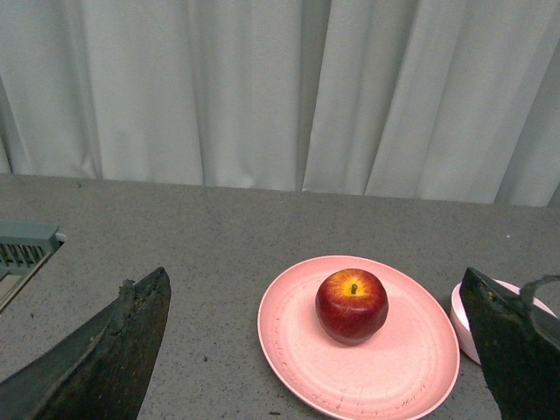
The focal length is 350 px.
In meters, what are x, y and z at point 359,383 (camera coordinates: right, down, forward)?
(0.084, 0.177, 0.365)

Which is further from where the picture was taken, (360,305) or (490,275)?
(490,275)

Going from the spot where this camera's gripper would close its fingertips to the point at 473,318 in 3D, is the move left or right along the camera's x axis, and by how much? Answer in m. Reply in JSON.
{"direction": "right", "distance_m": 0.041}

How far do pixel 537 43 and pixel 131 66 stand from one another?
2.152 ft

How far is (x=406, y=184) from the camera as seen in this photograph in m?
0.689

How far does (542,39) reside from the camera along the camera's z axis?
1.786 ft

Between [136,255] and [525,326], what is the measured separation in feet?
1.731

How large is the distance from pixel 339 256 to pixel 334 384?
18.0 centimetres

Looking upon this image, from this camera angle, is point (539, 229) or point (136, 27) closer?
point (136, 27)

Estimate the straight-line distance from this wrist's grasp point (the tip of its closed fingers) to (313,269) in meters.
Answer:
0.387

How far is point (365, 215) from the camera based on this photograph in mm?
650

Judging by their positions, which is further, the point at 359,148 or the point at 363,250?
the point at 359,148

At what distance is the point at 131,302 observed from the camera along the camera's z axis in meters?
0.081

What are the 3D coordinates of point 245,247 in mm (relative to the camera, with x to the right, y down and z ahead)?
(-54, 50, 555)

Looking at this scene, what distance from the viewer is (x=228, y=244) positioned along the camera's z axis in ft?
1.836

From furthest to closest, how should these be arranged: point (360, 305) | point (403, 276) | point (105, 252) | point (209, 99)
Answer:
point (209, 99), point (105, 252), point (403, 276), point (360, 305)

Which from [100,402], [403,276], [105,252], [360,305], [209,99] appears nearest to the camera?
[100,402]

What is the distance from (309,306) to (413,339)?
0.423ft

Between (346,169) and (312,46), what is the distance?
9.12 inches

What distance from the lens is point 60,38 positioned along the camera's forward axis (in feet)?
1.897

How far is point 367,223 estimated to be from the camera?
2.061ft

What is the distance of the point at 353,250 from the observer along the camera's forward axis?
563mm

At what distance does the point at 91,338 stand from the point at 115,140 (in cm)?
67.8

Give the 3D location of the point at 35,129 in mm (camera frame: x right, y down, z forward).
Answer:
(-462, -163, 655)

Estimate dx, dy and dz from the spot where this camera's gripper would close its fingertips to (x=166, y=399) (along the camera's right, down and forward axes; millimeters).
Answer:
(-123, 166, 245)

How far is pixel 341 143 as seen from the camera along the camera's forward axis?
2.103ft

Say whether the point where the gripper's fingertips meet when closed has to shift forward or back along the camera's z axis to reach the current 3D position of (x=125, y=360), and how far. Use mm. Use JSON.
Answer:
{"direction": "back", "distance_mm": 27}
